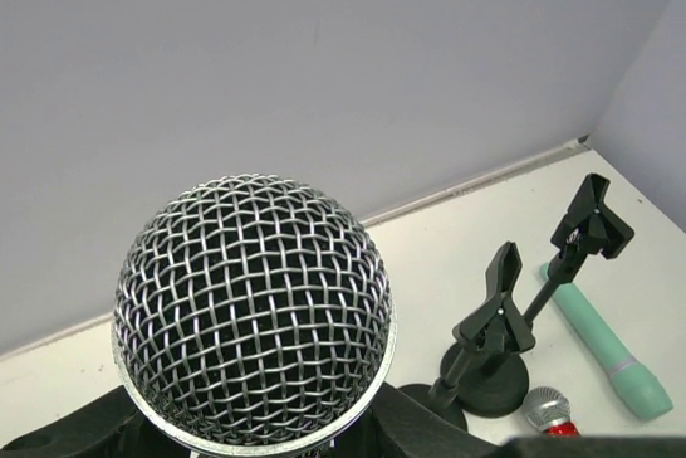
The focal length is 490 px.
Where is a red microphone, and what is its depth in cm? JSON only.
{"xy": [544, 407], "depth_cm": 56.6}
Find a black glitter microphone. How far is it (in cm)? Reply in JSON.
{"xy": [254, 318], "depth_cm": 8.7}
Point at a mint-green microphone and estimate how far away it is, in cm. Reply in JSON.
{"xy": [637, 385], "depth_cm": 58.1}
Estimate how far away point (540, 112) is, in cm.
76.4
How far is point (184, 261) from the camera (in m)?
0.091
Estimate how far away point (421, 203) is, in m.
0.800
